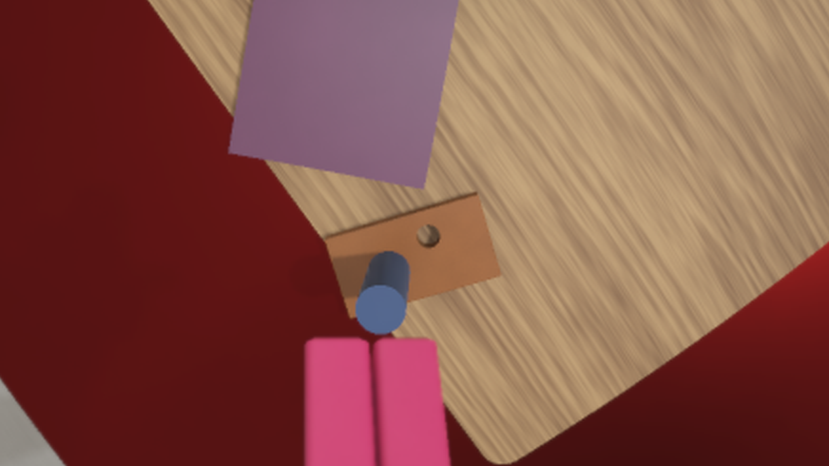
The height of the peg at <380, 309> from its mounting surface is 69 mm.
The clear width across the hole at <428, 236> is 12 mm.
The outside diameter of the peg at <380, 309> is 22 mm.
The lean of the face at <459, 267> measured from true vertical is 90°.
